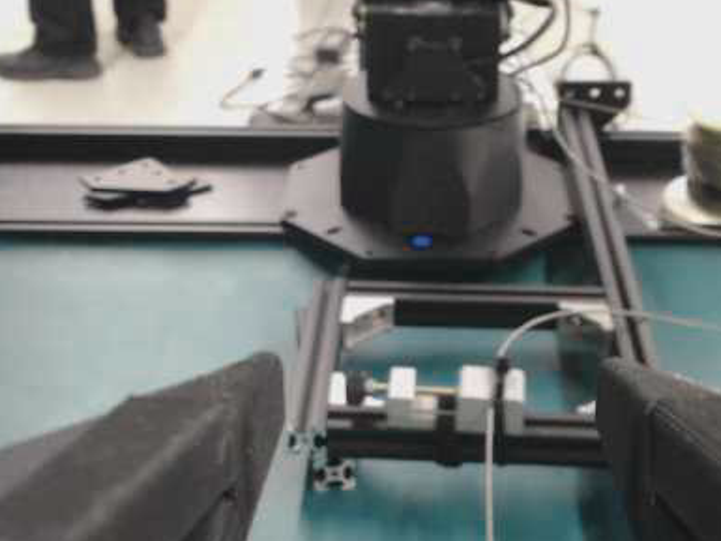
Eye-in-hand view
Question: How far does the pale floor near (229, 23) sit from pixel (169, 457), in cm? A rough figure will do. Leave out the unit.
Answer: 362

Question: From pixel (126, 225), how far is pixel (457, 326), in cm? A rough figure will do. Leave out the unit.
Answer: 26

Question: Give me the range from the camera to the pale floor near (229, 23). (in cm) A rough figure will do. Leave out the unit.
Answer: 363

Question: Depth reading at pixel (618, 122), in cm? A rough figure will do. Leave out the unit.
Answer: 100

